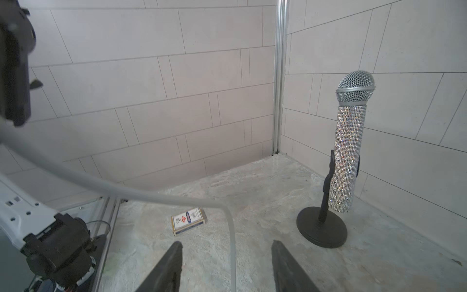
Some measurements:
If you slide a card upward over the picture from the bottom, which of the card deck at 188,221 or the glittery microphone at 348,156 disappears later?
the glittery microphone
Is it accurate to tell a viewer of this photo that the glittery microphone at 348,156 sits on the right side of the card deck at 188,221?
yes
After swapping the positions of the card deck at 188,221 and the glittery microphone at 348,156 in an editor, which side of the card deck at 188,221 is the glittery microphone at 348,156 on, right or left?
left
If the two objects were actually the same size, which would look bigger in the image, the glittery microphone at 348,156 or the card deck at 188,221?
the glittery microphone
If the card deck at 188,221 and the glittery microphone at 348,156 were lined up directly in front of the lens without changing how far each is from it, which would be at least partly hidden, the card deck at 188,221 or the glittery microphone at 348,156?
the card deck
